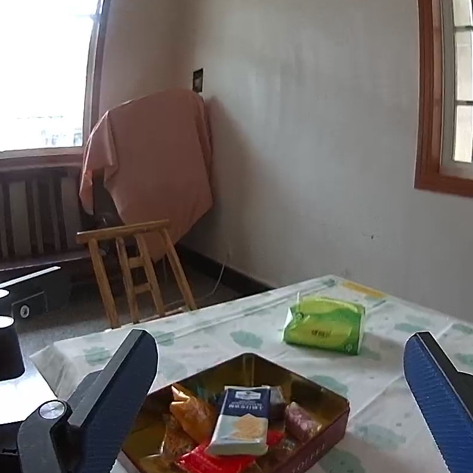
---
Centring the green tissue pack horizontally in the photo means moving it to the left.
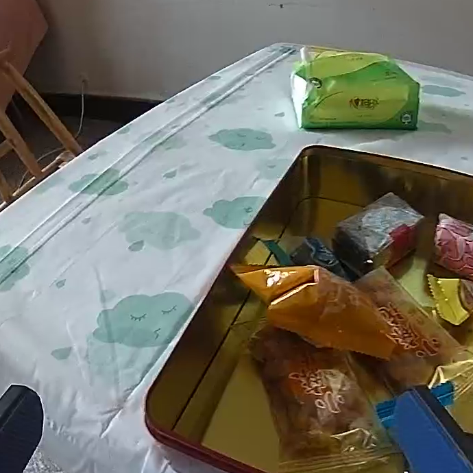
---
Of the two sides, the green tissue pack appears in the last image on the right.
